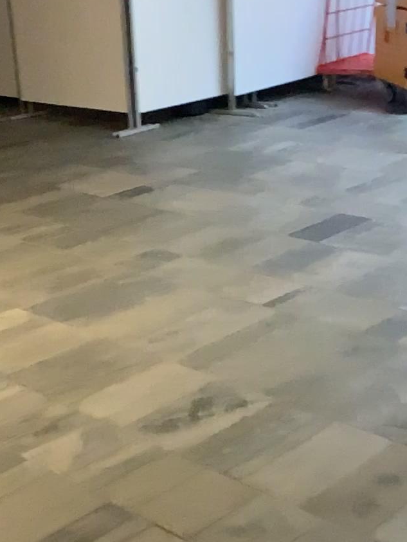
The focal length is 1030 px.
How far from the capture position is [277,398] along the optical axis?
10.7 ft

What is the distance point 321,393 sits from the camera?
328 cm

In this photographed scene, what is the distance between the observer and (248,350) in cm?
361

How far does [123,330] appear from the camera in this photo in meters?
3.83

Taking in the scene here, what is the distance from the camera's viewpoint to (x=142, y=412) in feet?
10.5

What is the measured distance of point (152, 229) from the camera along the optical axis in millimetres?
4988
